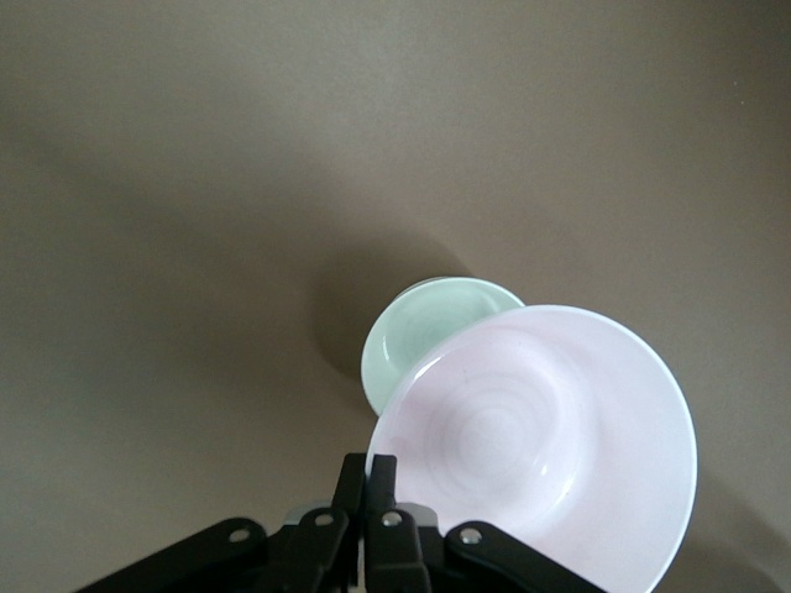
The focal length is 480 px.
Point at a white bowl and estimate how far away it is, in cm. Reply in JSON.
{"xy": [541, 425], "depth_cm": 20.0}
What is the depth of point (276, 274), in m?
0.328
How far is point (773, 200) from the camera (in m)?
0.342
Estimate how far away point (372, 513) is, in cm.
12.3
